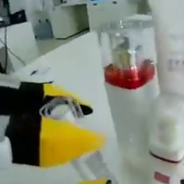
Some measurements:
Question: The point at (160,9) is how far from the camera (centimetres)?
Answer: ~9.9 centimetres

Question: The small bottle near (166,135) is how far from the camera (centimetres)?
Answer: ~11.3 centimetres

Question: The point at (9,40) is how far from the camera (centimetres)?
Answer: ~189.8 centimetres

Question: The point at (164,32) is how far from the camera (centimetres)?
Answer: ~10.2 centimetres

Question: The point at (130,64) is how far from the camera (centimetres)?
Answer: ~13.8 centimetres

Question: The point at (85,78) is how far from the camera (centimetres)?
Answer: ~44.4 centimetres

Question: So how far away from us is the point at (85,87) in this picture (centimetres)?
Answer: ~40.4 centimetres

